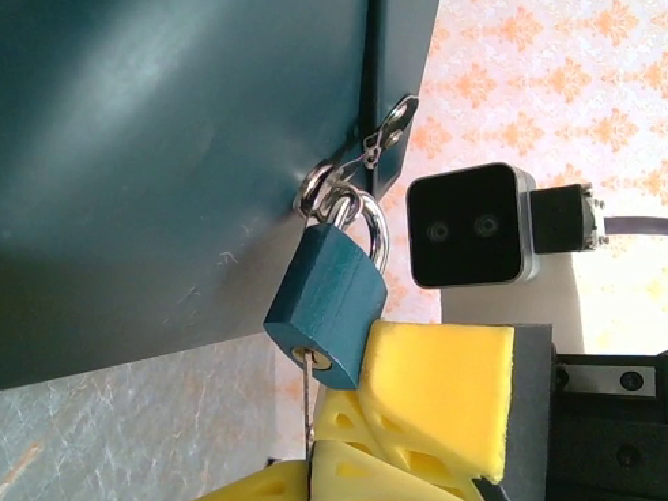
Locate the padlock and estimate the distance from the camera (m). column 329, row 301, 0.102 metres
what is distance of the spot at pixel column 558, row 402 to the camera 0.166 metres
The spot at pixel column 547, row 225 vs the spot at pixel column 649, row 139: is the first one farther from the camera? no
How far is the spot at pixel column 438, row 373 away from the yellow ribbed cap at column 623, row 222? There isn't a yellow ribbed cap in this view.
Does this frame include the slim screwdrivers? no
